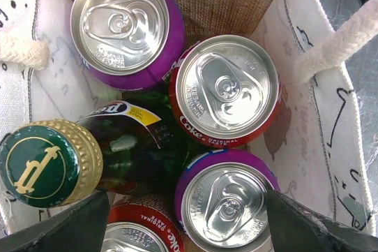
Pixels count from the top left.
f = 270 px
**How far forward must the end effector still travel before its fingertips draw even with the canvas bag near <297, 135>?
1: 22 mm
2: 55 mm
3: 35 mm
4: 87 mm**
3

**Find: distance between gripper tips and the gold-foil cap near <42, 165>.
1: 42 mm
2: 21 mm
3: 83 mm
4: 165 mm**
3

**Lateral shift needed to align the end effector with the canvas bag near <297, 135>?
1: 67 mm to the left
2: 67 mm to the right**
2

